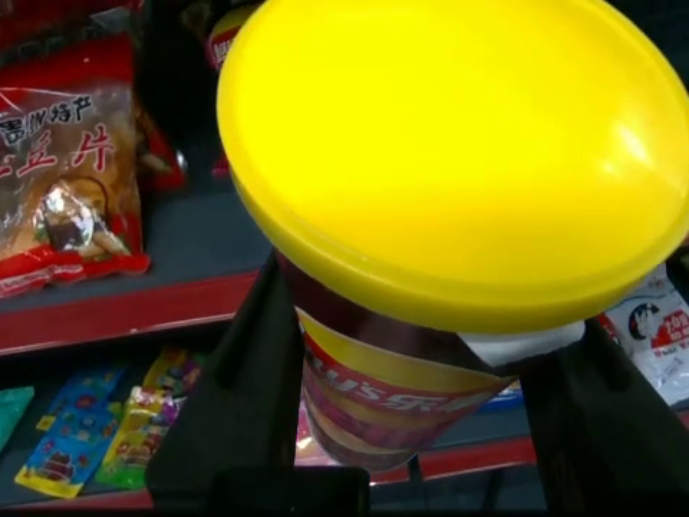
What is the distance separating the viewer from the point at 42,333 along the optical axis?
0.453 m

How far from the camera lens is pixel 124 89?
51.7 cm

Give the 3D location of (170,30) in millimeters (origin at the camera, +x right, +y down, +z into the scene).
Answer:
(-207, -272, 571)

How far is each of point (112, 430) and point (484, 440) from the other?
62.2 cm

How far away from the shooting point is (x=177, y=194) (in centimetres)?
55.5

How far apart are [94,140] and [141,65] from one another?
12.8cm

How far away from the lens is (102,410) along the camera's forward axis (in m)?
0.842

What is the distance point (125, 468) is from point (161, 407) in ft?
0.352

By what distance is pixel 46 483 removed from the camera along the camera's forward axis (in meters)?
0.768

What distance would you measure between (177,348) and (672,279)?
0.940 m

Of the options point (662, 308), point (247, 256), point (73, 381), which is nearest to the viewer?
point (247, 256)

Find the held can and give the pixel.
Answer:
(458, 158)

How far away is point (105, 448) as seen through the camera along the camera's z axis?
0.786 metres

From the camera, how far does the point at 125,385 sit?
88.0cm

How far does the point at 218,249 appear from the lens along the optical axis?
453 millimetres

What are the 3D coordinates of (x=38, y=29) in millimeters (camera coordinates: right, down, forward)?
(-347, -261, 552)

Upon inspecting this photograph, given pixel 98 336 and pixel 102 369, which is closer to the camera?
pixel 98 336

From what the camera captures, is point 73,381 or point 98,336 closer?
point 98,336
